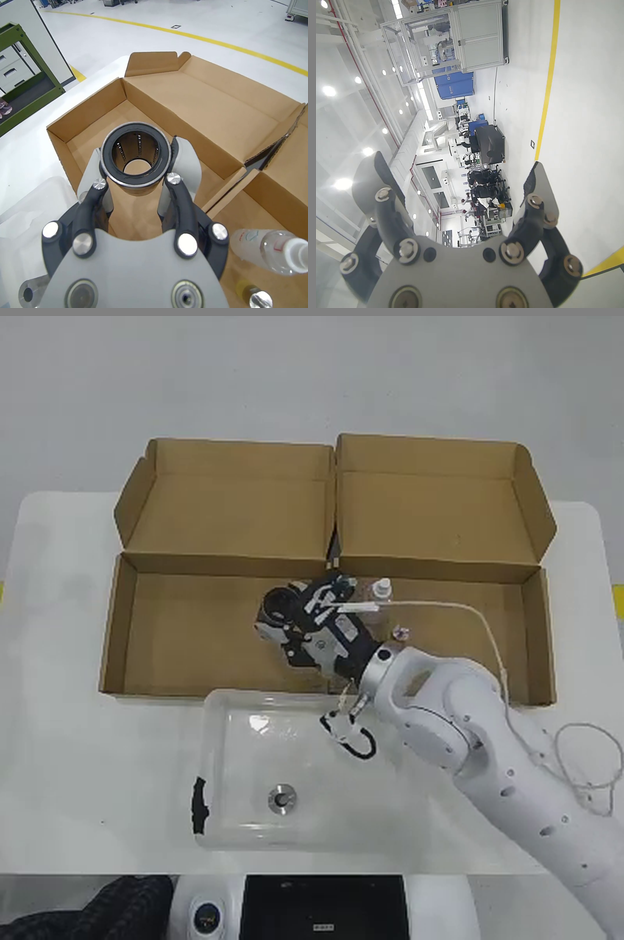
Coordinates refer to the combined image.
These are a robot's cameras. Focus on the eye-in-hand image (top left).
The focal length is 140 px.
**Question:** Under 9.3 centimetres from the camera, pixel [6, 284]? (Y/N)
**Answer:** N.

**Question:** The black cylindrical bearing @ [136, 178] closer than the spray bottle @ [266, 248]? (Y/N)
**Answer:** Y.

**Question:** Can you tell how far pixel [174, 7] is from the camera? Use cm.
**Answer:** 237.8 centimetres.

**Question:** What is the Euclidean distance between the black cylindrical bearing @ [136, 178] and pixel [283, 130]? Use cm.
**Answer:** 22.4 centimetres.

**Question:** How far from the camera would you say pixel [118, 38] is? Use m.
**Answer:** 1.990 metres.

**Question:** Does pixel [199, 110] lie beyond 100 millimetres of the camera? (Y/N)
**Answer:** Y.

